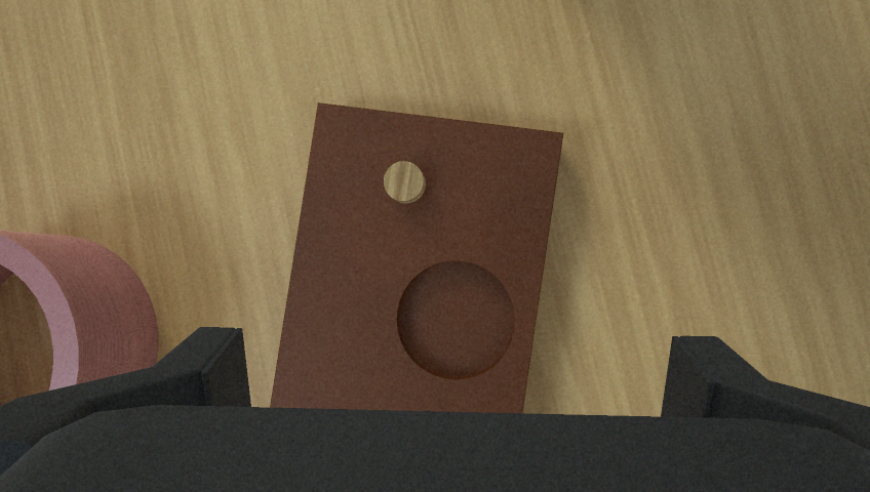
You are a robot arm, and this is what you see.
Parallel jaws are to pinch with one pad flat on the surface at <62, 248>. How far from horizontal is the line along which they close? 0°
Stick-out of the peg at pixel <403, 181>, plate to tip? 0.008 metres
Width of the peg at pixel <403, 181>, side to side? 0.015 metres
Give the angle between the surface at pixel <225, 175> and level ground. 0°
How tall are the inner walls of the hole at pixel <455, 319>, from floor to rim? 0.006 metres
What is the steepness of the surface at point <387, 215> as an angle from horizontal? 0°
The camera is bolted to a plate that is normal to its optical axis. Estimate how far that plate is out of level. 6°
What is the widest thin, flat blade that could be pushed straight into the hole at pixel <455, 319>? 0.045 metres
